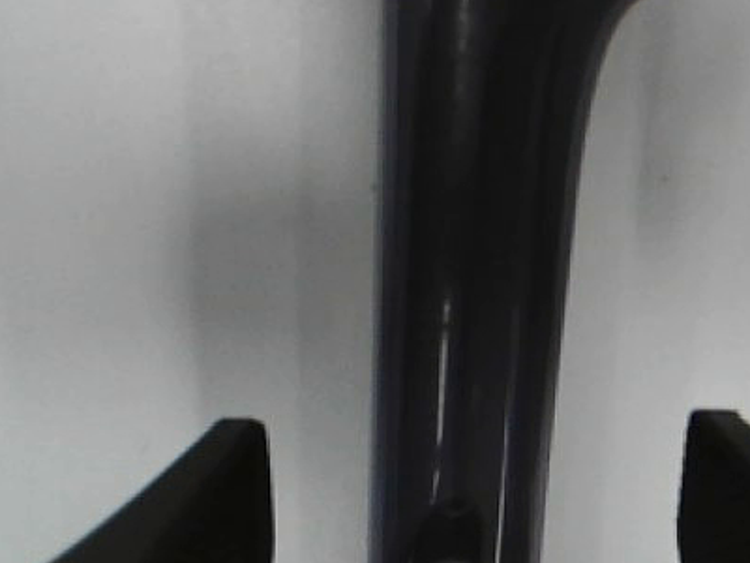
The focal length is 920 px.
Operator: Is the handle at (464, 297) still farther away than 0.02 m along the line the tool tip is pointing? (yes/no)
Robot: Yes
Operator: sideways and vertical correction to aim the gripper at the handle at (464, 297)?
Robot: Left 0.000 m; up 0.005 m
